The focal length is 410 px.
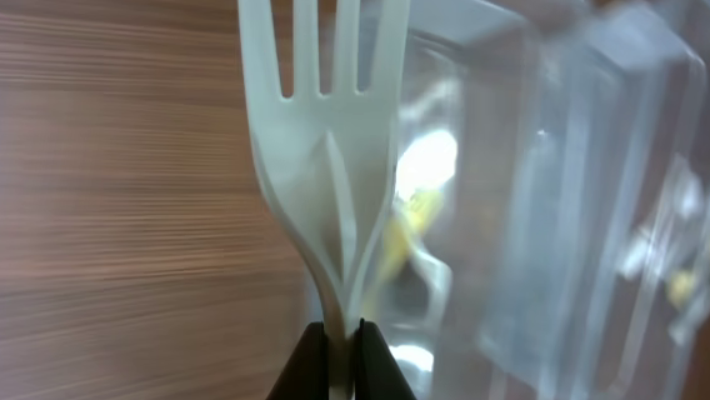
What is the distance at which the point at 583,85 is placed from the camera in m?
0.385

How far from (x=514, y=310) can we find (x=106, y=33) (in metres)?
0.370

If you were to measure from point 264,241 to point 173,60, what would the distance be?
4.60 inches

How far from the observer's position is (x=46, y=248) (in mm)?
200

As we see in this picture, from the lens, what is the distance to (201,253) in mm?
237

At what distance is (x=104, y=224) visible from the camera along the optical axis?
0.212m

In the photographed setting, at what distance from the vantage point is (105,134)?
0.681 feet

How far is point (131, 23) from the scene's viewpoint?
0.682 ft

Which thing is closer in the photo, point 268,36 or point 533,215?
point 268,36

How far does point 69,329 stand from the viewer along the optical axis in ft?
0.685

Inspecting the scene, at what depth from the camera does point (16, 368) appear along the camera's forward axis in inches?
7.86

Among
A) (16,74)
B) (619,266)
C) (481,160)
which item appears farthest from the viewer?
(619,266)

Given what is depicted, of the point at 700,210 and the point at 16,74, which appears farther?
the point at 700,210

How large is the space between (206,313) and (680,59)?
0.554 meters

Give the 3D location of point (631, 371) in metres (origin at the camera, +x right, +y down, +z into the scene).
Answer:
(0.325, 0.202, 0.481)

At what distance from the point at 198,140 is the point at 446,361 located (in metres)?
0.261

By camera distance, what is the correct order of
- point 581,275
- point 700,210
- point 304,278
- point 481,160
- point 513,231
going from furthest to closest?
1. point 700,210
2. point 581,275
3. point 513,231
4. point 481,160
5. point 304,278

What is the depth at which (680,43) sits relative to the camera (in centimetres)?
45.7

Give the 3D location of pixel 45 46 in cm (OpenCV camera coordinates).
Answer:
(-15.1, -7.5, 19.2)

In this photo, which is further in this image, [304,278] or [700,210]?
[700,210]

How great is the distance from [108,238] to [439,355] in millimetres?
258

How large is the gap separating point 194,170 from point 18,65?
9.4 cm

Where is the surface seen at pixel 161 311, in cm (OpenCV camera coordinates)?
(-11.1, 6.4, 23.0)
